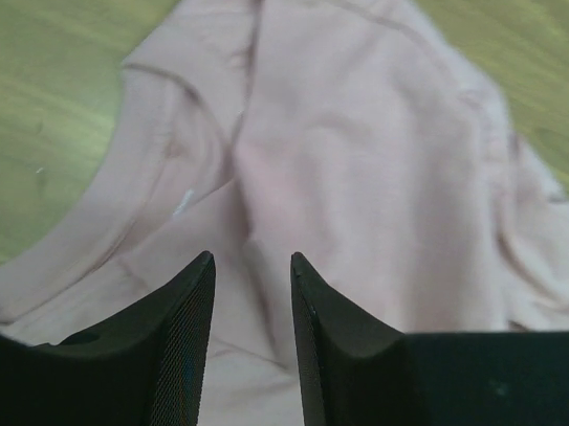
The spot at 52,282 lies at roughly 0.188m from the camera.
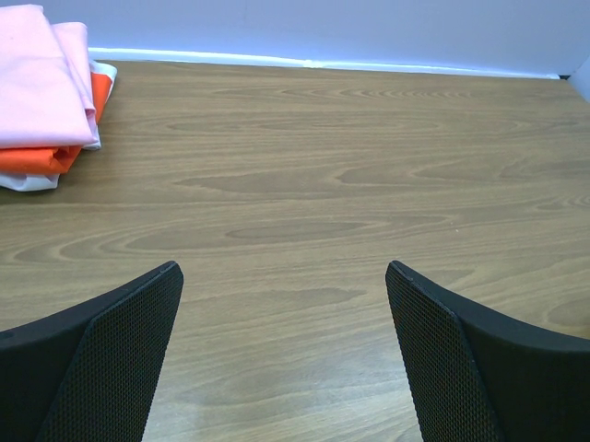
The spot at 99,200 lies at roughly 0.367m from the camera.
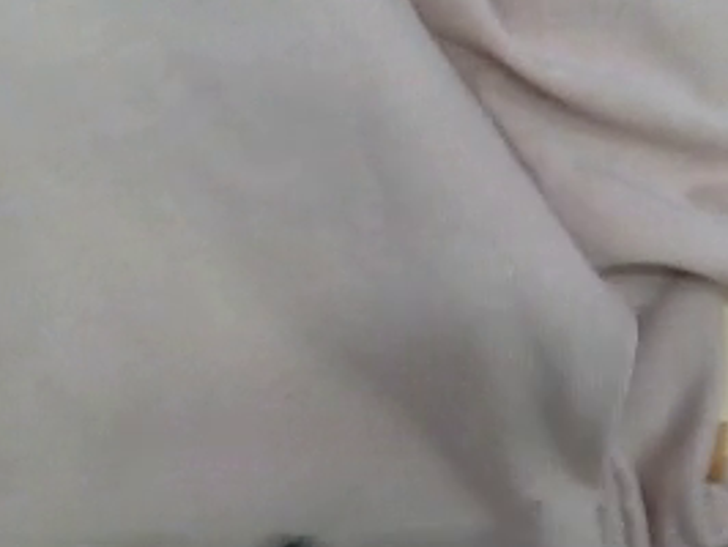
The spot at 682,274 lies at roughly 0.207m from the camera.
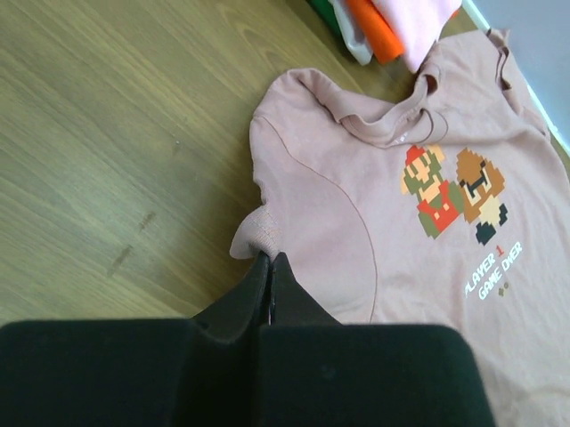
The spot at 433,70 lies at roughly 0.367m from the camera.
